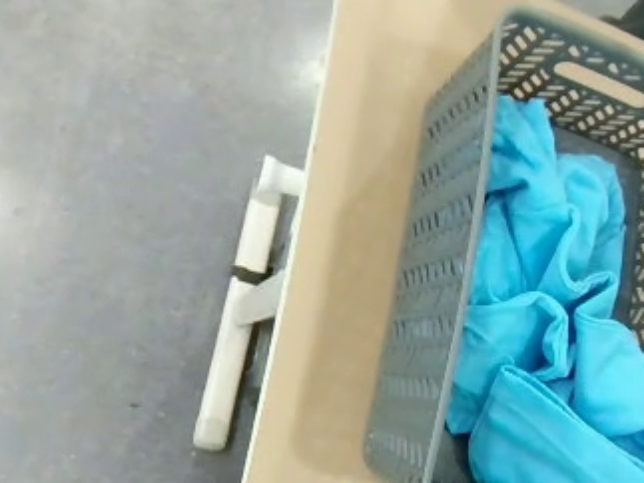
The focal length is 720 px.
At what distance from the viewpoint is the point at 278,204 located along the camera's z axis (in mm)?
1331

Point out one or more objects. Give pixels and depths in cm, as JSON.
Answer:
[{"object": "basket", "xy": [427, 258], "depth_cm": 44.5}]

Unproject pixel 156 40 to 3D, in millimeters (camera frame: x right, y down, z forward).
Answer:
(-316, -397, 1358)

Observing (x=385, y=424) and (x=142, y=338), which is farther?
(x=142, y=338)

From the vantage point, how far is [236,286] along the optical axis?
50.57 inches

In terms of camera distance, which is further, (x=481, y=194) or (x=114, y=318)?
(x=114, y=318)

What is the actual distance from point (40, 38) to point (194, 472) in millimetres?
882

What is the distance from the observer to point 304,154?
1.397m

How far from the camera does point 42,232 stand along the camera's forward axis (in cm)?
125.1

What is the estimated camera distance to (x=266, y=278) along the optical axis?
1.306m

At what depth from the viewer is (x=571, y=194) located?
0.469 meters

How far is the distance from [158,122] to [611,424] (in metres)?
1.089

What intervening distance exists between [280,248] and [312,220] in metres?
0.847

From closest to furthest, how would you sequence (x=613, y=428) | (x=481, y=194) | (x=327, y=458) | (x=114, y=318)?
1. (x=481, y=194)
2. (x=613, y=428)
3. (x=327, y=458)
4. (x=114, y=318)

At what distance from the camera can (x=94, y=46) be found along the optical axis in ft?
4.346

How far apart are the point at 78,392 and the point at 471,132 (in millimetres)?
1019

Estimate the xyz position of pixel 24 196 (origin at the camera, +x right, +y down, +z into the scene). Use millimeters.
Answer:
(-543, -87, 1252)

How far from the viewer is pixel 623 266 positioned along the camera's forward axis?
21.69 inches
